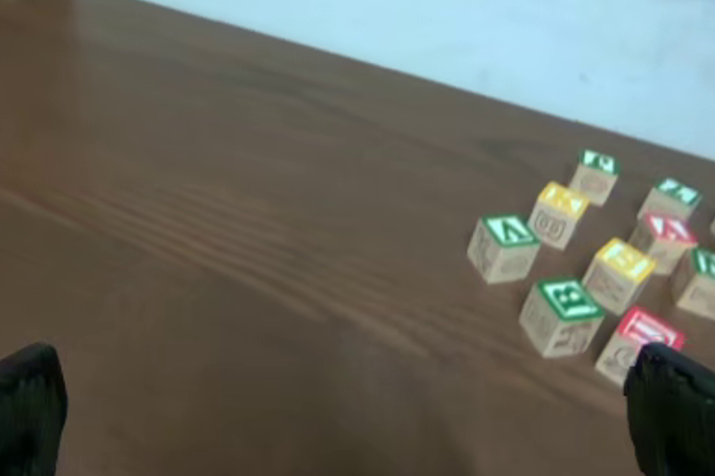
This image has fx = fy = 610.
Advance the TCP 89 mm along its approach direction: would it remain short of the wooden block located at [563, 315]?
[1] No
[2] Yes
[2]
How far is the wooden block located at [563, 315] laterally from where the fingertips are?
[1] 119 mm to the right
[2] 119 mm to the left
[1]
